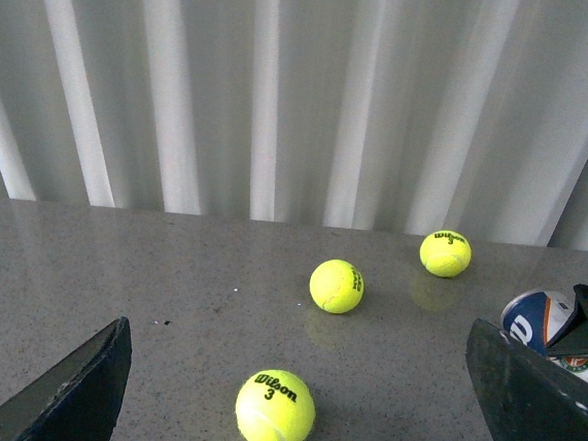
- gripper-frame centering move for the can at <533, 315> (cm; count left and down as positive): -25.9, 18.4
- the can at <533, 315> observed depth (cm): 39.5
